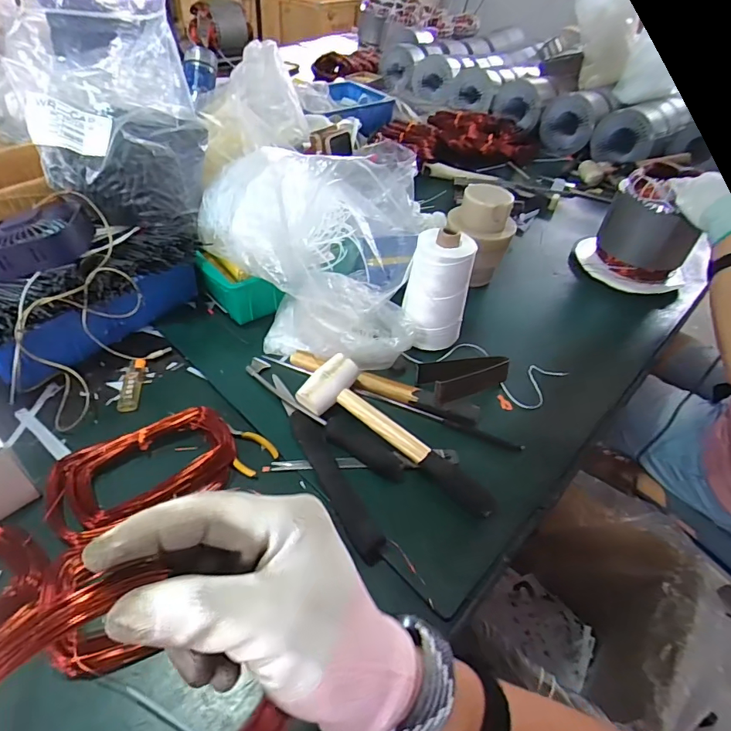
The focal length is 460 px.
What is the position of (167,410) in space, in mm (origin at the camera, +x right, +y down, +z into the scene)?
(-248, 57, 581)

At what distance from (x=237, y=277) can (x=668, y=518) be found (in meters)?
0.902

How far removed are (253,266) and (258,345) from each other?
115mm

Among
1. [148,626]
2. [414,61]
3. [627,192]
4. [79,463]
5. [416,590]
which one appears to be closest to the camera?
[148,626]

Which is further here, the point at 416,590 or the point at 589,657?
the point at 589,657

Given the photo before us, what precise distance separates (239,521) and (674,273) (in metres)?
1.036

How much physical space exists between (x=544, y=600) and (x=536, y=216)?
919 millimetres

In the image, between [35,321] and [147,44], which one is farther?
[147,44]

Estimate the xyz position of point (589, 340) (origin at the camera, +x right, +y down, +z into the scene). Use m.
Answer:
(0.432, -0.049, 0.898)

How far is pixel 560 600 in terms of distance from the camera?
1110 mm

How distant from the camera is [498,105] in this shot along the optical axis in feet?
4.883

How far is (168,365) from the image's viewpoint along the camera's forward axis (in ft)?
2.080

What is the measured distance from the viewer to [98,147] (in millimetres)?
609

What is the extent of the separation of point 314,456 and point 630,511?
0.697 meters

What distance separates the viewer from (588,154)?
1415 millimetres

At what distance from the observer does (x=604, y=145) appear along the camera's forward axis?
130.9 centimetres

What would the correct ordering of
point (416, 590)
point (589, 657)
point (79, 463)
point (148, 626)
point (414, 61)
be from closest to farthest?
point (148, 626) → point (416, 590) → point (79, 463) → point (589, 657) → point (414, 61)

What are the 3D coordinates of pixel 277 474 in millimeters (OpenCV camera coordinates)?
(-100, 123, 524)

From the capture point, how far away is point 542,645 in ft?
3.352

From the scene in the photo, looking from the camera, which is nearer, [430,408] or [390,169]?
[430,408]

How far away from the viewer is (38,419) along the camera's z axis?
1.831 feet

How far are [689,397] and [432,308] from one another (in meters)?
0.541

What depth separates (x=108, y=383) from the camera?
602 mm
